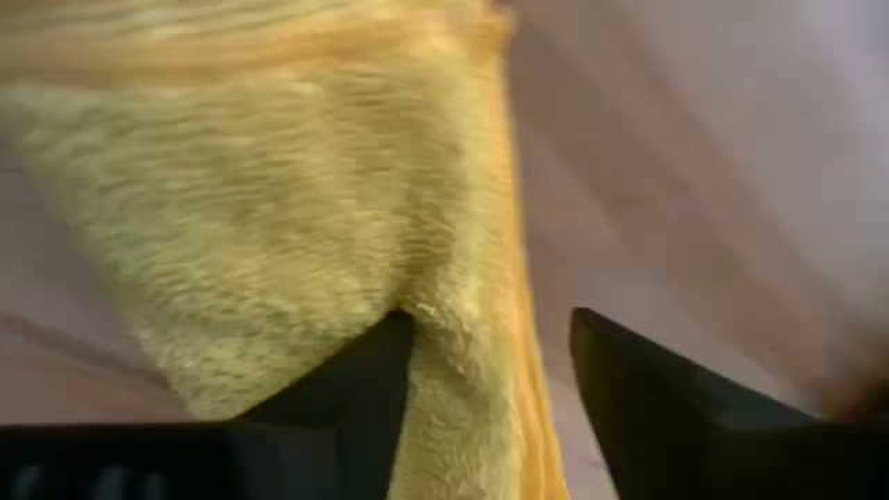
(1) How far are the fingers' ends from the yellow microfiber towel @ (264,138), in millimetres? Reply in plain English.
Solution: Straight-line range from the fingertips to the yellow microfiber towel @ (264,138): 66 millimetres.
